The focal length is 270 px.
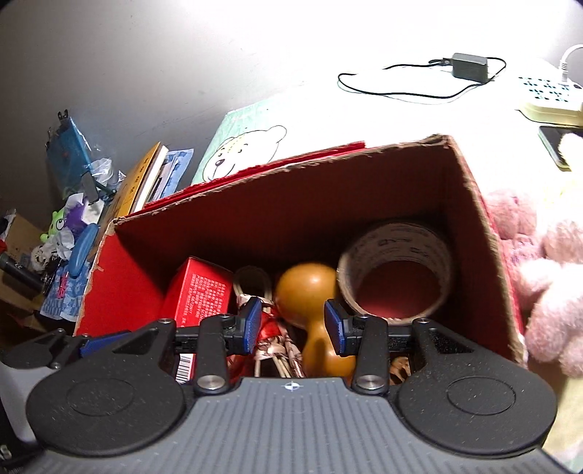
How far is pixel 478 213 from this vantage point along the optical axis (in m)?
0.105

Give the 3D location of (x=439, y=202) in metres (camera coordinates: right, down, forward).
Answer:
(0.105, -0.026, 0.176)

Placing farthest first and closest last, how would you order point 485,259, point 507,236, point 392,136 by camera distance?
1. point 392,136
2. point 507,236
3. point 485,259

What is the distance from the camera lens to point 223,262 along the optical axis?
10.65 inches

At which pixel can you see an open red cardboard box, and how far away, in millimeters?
(120,288), 229 millimeters

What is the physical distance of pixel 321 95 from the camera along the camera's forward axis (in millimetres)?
465

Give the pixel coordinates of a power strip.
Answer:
(550,98)

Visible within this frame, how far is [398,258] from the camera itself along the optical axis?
0.240 meters

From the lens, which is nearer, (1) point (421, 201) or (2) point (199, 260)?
(1) point (421, 201)

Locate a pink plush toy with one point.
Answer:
[554, 270]

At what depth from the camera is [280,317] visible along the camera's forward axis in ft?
0.735

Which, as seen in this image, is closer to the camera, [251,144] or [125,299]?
[125,299]

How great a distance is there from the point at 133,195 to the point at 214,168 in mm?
173

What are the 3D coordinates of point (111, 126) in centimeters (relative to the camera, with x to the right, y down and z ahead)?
(-52.3, -31.9, 60.4)

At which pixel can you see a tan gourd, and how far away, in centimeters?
(310, 288), 20.0 centimeters

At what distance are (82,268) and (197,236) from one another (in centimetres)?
52.5

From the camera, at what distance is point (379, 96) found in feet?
1.316

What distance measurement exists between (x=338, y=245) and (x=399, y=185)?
0.269ft

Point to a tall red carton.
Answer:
(200, 292)

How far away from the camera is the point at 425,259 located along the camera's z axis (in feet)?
0.718

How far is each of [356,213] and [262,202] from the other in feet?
0.230

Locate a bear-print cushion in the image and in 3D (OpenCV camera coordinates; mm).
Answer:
[248, 142], at (-82, -170, 462)

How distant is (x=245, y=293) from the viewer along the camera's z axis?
0.251 m
